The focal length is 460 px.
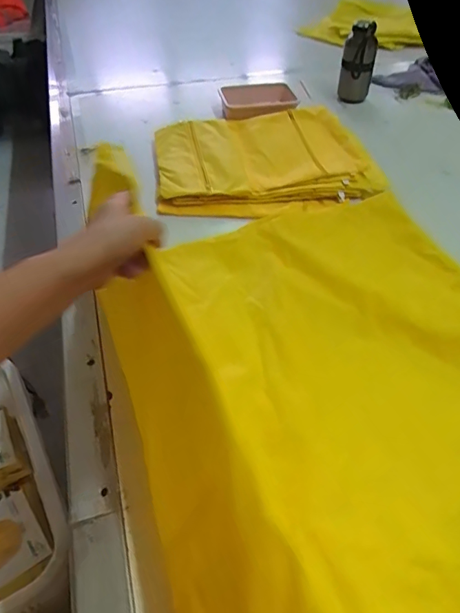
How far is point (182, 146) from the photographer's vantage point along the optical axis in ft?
3.165

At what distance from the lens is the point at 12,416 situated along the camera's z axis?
121.0 cm

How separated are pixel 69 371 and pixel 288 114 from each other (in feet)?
2.510

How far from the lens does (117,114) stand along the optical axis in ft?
3.810

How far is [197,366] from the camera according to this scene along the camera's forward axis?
353mm

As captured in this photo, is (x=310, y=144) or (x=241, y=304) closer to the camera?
(x=241, y=304)

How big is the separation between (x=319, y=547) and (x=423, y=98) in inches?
45.00

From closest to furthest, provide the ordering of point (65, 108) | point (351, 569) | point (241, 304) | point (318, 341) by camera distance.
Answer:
point (351, 569), point (318, 341), point (241, 304), point (65, 108)

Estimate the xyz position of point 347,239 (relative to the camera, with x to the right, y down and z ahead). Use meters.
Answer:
(0.187, -0.107, 0.741)

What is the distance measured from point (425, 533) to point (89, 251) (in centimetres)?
40.8

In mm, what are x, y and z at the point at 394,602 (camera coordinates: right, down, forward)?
(142, 257, 403)

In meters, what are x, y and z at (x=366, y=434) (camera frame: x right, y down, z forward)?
(0.150, 0.140, 0.508)

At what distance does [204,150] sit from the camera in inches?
37.56

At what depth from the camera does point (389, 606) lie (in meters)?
0.401

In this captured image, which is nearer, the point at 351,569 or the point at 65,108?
the point at 351,569

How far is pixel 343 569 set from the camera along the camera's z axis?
0.416 m

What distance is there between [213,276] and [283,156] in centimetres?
42.5

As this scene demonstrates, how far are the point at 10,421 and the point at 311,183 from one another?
95.7cm

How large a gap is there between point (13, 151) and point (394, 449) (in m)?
2.515

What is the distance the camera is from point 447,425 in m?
0.511

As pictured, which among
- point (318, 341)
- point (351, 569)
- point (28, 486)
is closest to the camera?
point (351, 569)

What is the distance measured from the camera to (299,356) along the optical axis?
585 millimetres

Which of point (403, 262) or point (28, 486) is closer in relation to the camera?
point (403, 262)
